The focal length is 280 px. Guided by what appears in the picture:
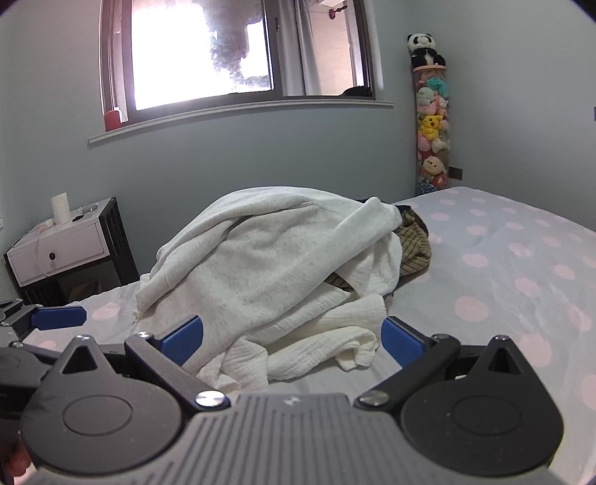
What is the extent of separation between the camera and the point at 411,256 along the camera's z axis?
1.679 ft

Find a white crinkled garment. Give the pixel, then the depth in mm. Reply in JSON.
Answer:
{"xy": [316, 339], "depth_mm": 380}

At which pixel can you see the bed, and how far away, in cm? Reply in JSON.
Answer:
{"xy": [521, 268], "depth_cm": 50.4}

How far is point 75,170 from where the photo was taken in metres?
1.01

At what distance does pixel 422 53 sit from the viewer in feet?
4.79

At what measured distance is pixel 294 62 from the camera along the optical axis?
1479mm

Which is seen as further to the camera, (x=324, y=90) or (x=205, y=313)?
(x=324, y=90)

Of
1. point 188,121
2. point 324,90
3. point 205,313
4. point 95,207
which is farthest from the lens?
point 324,90

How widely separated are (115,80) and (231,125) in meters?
0.71

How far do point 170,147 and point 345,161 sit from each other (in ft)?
3.39

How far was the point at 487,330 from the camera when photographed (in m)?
0.38

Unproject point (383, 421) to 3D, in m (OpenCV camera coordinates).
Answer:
(0.018, 0.035, 0.050)

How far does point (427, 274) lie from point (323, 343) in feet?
0.99

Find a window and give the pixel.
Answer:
[238, 56]

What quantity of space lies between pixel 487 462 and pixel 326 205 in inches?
17.20

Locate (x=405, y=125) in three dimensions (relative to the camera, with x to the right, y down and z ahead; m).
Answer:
(0.761, -0.928, 1.774)

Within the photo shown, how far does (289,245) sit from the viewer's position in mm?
410

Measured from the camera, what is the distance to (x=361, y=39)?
4.847ft

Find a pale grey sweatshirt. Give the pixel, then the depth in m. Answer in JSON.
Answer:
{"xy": [268, 261], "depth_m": 0.396}

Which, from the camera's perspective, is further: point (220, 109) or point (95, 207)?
point (220, 109)

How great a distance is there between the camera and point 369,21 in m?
1.41
